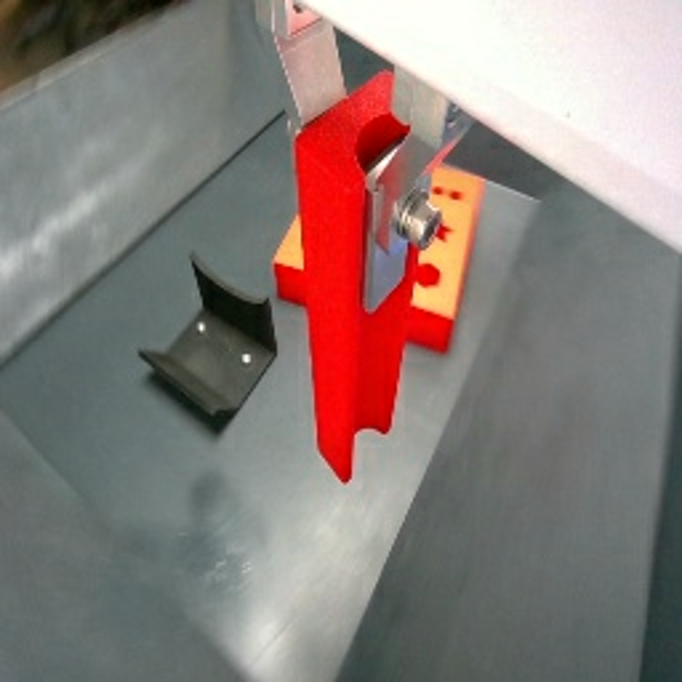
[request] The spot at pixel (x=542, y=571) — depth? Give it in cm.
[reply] 26
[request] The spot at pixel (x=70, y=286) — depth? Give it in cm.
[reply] 57
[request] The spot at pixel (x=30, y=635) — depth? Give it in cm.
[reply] 29
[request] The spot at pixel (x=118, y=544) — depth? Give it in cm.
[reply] 39
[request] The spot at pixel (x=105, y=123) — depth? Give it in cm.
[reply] 63
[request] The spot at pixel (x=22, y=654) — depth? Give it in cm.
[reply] 28
